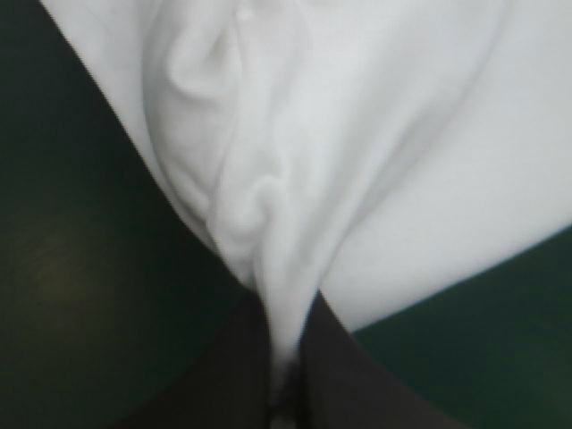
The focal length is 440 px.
1. What's the z-distance of the spot at pixel (50, 88) from the camera? Measure in cm.
18.8
2. I want to know how far the spot at pixel (72, 160) is from the camera. Measure in cm.
19.2
3. How much distance lies between the spot at pixel (29, 29) and the spot at pixel (72, 160), point to point? Measure in cm.
5.6
4. How far from the camera would you say the spot at pixel (29, 29) is? Measure in cm.
18.4
5. Give the depth of the spot at pixel (126, 144) relative to the camera. Measure in cm.
19.4
6. I want to know how far the spot at pixel (18, 188) is from the camera. Measure in cm.
19.1
7. How far does the spot at pixel (181, 267) lie from the point of view of this shot? Measure in cm.
20.4
8. I want to know how far the spot at pixel (351, 413) is from the camera. Measure in cm.
6.1
